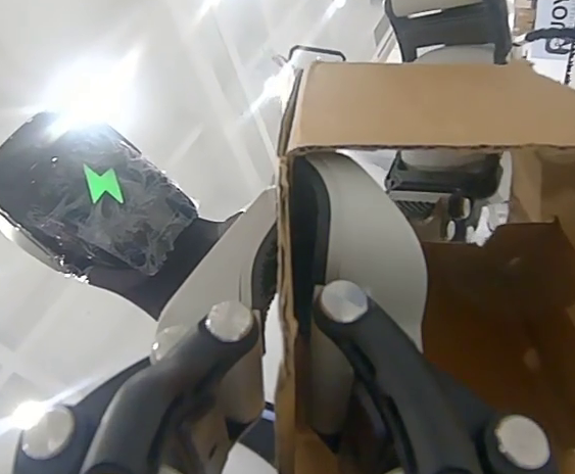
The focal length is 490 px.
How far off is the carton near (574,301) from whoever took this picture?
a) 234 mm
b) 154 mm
b
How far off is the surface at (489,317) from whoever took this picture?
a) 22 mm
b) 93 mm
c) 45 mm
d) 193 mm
d
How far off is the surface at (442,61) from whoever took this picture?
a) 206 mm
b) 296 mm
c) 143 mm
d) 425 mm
a
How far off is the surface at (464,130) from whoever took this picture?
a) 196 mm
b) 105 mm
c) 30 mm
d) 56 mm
b
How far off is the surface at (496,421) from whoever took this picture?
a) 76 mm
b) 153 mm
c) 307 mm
a
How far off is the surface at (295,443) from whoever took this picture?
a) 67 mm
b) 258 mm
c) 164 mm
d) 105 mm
d
